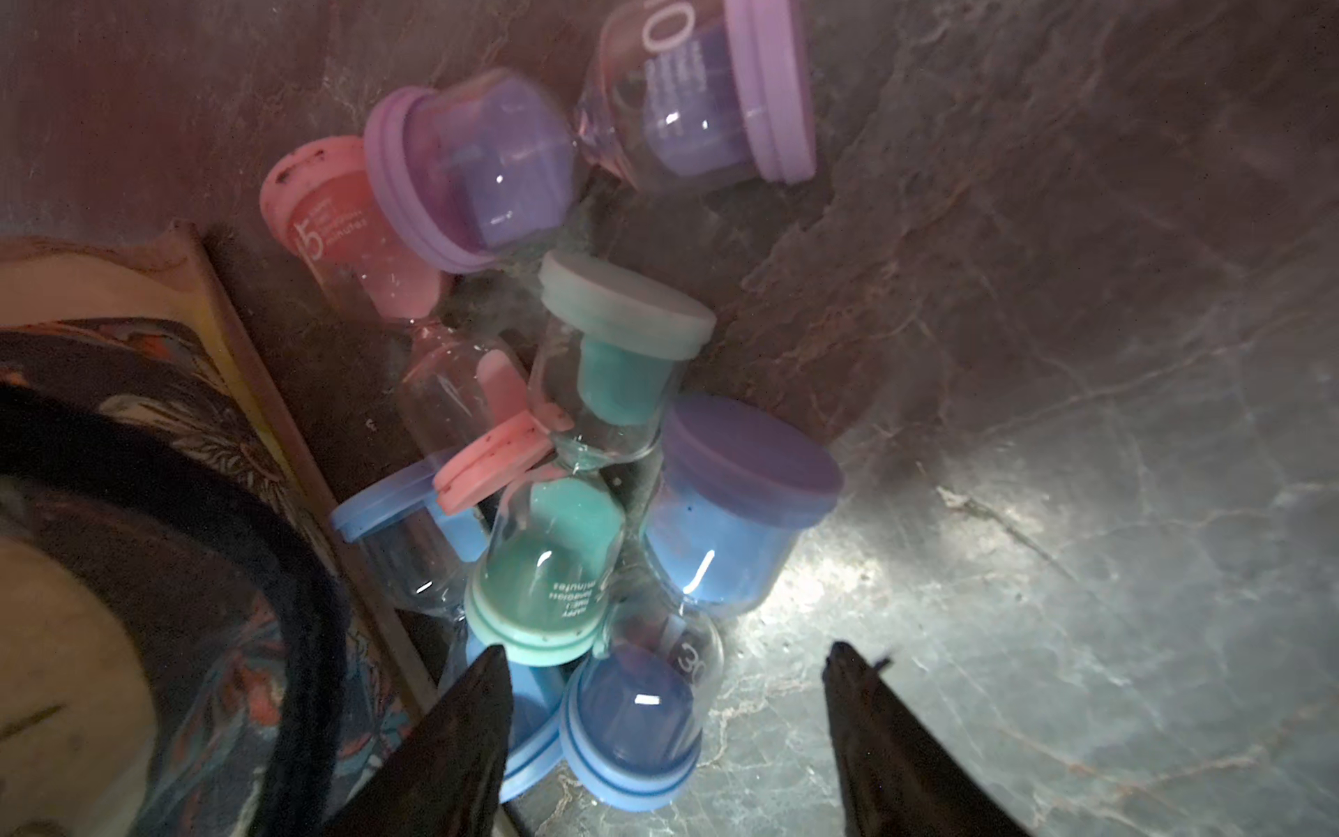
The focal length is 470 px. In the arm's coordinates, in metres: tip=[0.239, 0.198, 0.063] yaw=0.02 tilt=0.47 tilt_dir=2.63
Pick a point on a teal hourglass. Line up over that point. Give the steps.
Teal hourglass: pixel (551, 579)
Spot straight below the gripper: (699, 615)
Error right in the picture ≈ -0.043 m
Error up in the picture ≈ -0.002 m
Picture right, in the arm's axes = (cos(yaw), sin(yaw)) = (cos(0.02), sin(0.02)) = (1.000, 0.020)
Picture up, in the arm's axes = (-sin(yaw), cos(yaw)) = (-0.020, 1.000)
Move = error right × picture right + error up × picture up = -0.043 × (1.000, 0.020) + (-0.002) × (-0.020, 1.000) = (-0.043, -0.003) m
New position = tip + move = (0.239, 0.198) + (-0.043, -0.003) = (0.196, 0.195) m
Distance to move = √((-0.043)² + (-0.003)²) = 0.043 m
Lined up to begin with (within 0.02 m)? 0.043 ≥ 0.02, so no
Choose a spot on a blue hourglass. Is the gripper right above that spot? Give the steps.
Blue hourglass: pixel (637, 717)
Spot straight below the gripper: (699, 615)
Error right in the picture ≈ -0.017 m
Error up in the picture ≈ -0.035 m
Picture right, in the arm's axes = (cos(yaw), sin(yaw)) = (cos(0.02), sin(0.02)) = (1.000, 0.020)
Picture up, in the arm's axes = (-sin(yaw), cos(yaw)) = (-0.020, 1.000)
Move = error right × picture right + error up × picture up = -0.017 × (1.000, 0.020) + (-0.035) × (-0.020, 1.000) = (-0.016, -0.035) m
New position = tip + move = (0.239, 0.198) + (-0.016, -0.035) = (0.223, 0.163) m
Distance to move = √((-0.016)² + (-0.035)²) = 0.038 m
Lined up (within 0.02 m)? 0.038 ≥ 0.02, so no
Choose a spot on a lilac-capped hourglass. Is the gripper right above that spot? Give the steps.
Lilac-capped hourglass: pixel (731, 522)
Spot straight below the gripper: (699, 615)
Error right in the picture ≈ 0.009 m
Error up in the picture ≈ 0.028 m
Picture right, in the arm's axes = (cos(yaw), sin(yaw)) = (cos(0.02), sin(0.02)) = (1.000, 0.020)
Picture up, in the arm's axes = (-sin(yaw), cos(yaw)) = (-0.020, 1.000)
Move = error right × picture right + error up × picture up = 0.009 × (1.000, 0.020) + 0.028 × (-0.020, 1.000) = (0.008, 0.028) m
New position = tip + move = (0.239, 0.198) + (0.008, 0.028) = (0.247, 0.226) m
Distance to move = √(0.008² + 0.028²) = 0.029 m
Lined up (within 0.02 m)? 0.029 ≥ 0.02, so no
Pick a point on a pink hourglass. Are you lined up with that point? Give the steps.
Pink hourglass: pixel (340, 232)
Spot straight below the gripper: (699, 615)
Error right in the picture ≈ -0.104 m
Error up in the picture ≈ 0.085 m
Picture right, in the arm's axes = (cos(yaw), sin(yaw)) = (cos(0.02), sin(0.02)) = (1.000, 0.020)
Picture up, in the arm's axes = (-sin(yaw), cos(yaw)) = (-0.020, 1.000)
Move = error right × picture right + error up × picture up = -0.104 × (1.000, 0.020) + 0.085 × (-0.020, 1.000) = (-0.106, 0.083) m
New position = tip + move = (0.239, 0.198) + (-0.106, 0.083) = (0.133, 0.281) m
Distance to move = √((-0.106)² + 0.083²) = 0.135 m
Lined up (within 0.02 m)? 0.135 ≥ 0.02, so no
